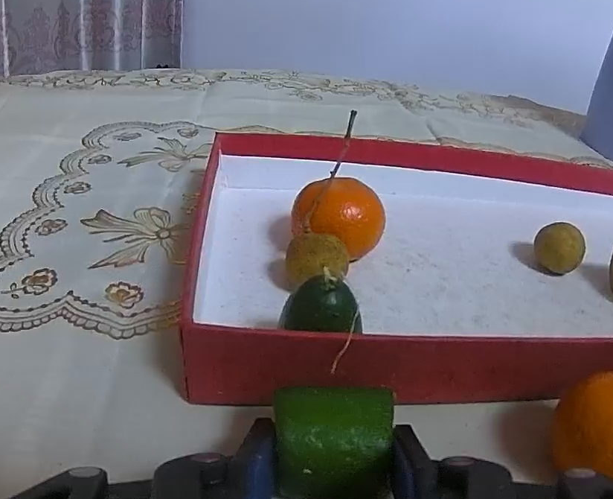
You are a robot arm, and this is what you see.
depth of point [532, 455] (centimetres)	16.6
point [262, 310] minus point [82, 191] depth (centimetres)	-9.1
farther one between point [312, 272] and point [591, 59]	point [591, 59]
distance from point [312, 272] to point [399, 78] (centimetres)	104.5
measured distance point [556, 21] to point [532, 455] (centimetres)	108.7
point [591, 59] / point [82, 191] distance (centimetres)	106.2
